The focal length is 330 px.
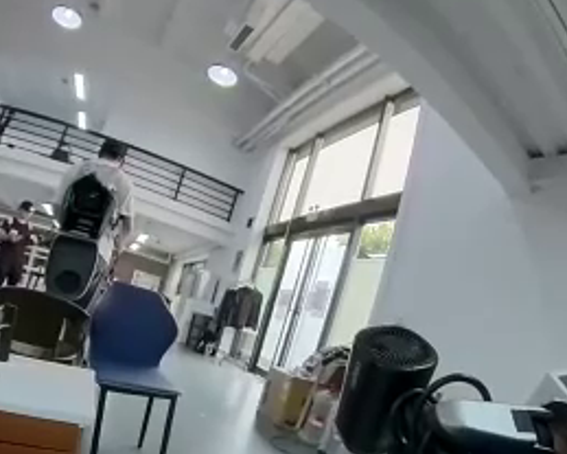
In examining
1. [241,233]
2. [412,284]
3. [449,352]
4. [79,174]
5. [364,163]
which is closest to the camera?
[79,174]

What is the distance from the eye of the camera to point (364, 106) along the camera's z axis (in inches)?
211.36

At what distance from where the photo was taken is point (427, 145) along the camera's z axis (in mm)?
3464

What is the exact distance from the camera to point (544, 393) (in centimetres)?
21.6

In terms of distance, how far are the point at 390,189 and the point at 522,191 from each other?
191.1 cm

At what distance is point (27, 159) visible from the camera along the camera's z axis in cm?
527.9

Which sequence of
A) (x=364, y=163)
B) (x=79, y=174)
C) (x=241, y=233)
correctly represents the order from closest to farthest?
(x=79, y=174), (x=364, y=163), (x=241, y=233)

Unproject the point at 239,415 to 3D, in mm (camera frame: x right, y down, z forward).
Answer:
(-358, 1590, 2481)

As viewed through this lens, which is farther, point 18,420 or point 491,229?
point 491,229

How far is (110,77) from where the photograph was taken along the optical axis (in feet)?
20.292

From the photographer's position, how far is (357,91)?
16.767 ft

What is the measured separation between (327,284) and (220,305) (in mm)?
2229

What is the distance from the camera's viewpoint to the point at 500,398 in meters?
1.800

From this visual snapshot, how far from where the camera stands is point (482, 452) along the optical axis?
0.536ft

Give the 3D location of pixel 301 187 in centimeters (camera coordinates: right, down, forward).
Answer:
(30.7, -69.3, 605.4)

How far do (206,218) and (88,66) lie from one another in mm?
3821

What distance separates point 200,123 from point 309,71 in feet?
7.915

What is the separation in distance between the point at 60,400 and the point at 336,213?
442.4 centimetres

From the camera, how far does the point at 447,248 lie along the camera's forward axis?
2.746 metres

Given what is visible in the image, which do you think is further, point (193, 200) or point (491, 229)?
point (193, 200)

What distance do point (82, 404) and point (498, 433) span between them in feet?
2.799

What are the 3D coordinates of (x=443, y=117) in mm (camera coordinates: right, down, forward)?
(978, -719, 2084)

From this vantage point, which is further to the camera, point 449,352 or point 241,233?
point 241,233
